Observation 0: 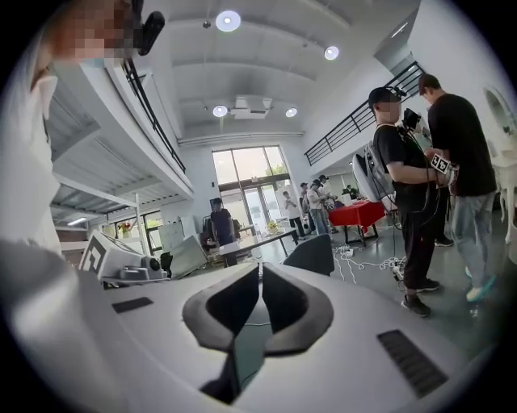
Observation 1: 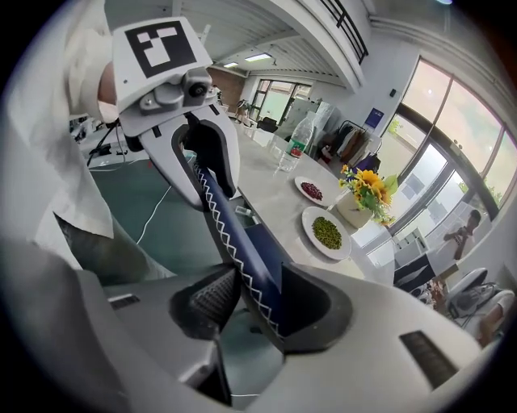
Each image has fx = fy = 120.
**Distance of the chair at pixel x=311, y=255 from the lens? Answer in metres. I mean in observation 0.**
0.8

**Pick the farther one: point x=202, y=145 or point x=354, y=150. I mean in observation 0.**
point x=202, y=145

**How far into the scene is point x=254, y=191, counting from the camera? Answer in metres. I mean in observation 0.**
5.5

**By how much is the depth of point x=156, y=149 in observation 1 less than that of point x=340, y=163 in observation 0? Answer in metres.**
4.9

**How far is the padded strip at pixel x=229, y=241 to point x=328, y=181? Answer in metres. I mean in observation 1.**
0.6

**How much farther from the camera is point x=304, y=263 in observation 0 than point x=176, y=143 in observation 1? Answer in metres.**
0.7

